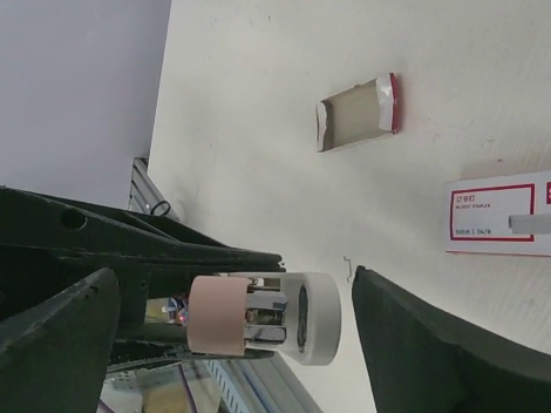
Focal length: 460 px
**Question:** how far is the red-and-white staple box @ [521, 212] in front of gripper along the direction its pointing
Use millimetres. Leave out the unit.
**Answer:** 56

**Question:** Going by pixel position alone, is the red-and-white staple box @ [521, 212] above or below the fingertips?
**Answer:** above

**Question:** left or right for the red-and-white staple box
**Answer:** right

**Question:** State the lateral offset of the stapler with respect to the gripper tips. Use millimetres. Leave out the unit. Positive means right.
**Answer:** 8

